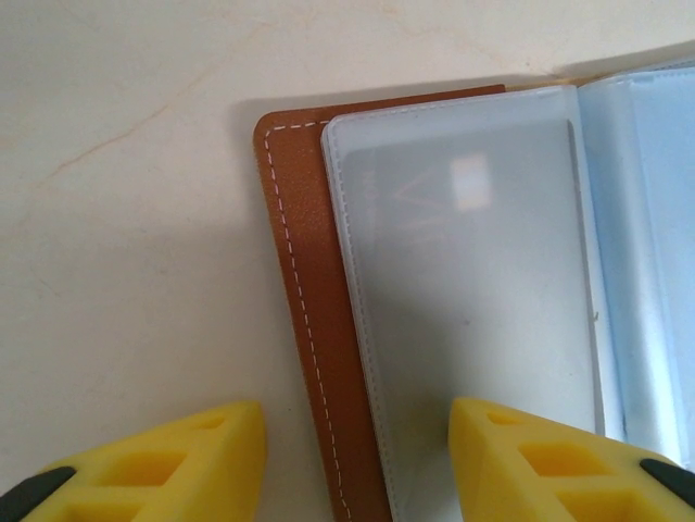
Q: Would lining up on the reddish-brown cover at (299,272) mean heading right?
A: nope
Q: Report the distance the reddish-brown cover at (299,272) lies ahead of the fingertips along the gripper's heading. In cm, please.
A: 0.8 centimeters
